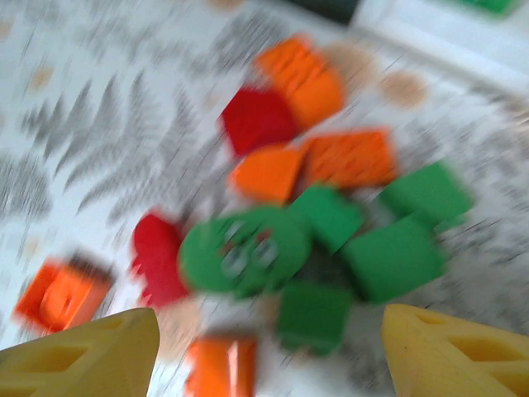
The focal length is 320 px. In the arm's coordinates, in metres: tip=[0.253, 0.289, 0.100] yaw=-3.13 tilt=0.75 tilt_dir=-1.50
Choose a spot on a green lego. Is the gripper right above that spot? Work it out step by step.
Green lego: at (312, 310)
Where the gripper would land: (276, 313)
Error right in the image ~ 0.017 m
Error up in the image ~ 0.002 m
Image right, in the arm's axes = (cos(yaw), sin(yaw)) = (cos(-3.13), sin(-3.13)) = (-1.000, -0.012)
Image up, in the arm's axes = (-sin(yaw), cos(yaw)) = (0.012, -1.000)
Move = error right * image right + error up * image up = 0.017 * (-1.000, -0.012) + 0.002 * (0.012, -1.000) = (-0.017, -0.002) m
New position = tip + move = (0.253, 0.289) + (-0.017, -0.002) = (0.236, 0.287) m
Length of the move = sqrt((-0.017)**2 + (-0.002)**2) = 0.017 m
Lined up (within 0.02 m)? 0.017 < 0.02, so yes
